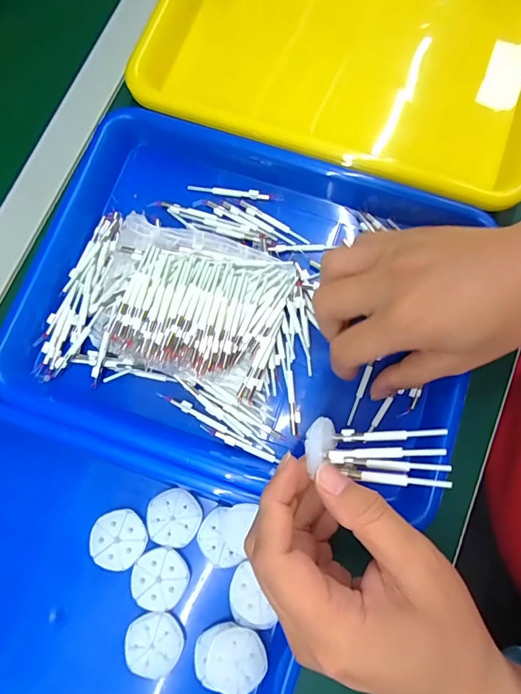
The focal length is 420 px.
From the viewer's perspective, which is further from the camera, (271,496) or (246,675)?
(246,675)

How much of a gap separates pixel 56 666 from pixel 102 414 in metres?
0.168

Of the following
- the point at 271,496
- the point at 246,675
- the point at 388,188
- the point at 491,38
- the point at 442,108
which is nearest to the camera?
the point at 271,496

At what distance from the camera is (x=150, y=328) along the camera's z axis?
0.979ft

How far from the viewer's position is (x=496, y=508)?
0.375m

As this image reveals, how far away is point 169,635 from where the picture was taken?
0.297 m

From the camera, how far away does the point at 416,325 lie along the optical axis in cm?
23.0

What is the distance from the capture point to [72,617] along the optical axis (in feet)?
1.029

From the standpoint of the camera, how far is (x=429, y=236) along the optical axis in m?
0.261

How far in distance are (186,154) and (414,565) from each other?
32.9cm

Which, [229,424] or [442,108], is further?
[442,108]

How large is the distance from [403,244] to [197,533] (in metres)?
0.243

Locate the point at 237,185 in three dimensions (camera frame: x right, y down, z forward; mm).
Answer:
(-19, -138, 355)

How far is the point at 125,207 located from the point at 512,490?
40.6cm

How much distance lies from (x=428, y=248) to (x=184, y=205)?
20.2 cm

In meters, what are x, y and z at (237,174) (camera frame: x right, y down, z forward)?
(-0.018, -0.145, 0.351)

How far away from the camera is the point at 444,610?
201mm

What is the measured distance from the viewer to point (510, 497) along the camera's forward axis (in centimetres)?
35.9

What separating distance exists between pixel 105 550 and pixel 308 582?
0.573 feet

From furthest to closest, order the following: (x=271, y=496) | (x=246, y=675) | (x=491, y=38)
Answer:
(x=491, y=38)
(x=246, y=675)
(x=271, y=496)

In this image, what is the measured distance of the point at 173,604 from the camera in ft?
0.991

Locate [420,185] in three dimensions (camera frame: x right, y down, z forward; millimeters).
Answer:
(124, -125, 314)

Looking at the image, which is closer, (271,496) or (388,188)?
(271,496)
